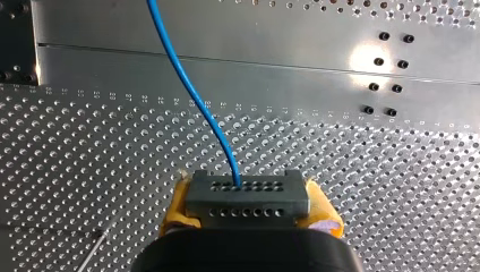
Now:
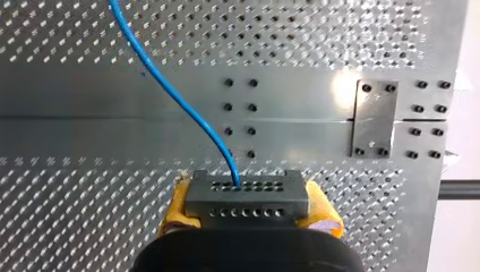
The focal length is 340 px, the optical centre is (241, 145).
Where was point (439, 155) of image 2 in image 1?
out of view
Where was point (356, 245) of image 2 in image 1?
[473, 210]
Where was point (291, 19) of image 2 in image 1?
out of view
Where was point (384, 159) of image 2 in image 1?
out of view
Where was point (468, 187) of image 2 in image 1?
out of view
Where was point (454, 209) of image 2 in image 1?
out of view
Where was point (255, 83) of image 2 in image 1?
[411, 38]
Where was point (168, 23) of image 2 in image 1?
out of view
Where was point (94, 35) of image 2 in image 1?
out of view
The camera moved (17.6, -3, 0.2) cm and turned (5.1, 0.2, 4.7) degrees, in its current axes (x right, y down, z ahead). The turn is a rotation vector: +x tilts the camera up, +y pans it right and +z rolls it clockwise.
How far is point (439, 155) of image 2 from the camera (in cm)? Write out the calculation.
In image 1: out of view, so can't triangulate
Estimated depth ≈ 44.7 cm
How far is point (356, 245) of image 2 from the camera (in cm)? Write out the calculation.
In image 1: (473, 210)
Lens distortion: small
Corrected for the turn = (473, 210) rotated by (-5.1, -0.2, -4.7) degrees = (481, 222)
Parallax in x = 481 - 356 = 125 px
Pixels from centre = 481 - 241 = 240 px
Depth = (focal length * move right - pixels from centre * move ahead) / parallax = (340 * 17.6 - 240 * 0.2) / 125 = (5984 - 48) / 125 = 5936 / 125 = 47.5 cm
